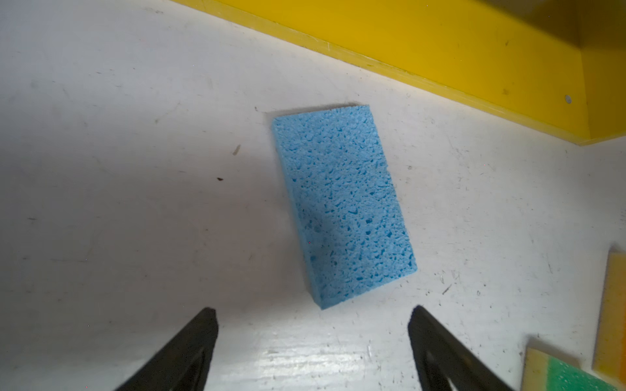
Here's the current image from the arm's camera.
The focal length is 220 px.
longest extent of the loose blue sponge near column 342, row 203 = 12.1 cm
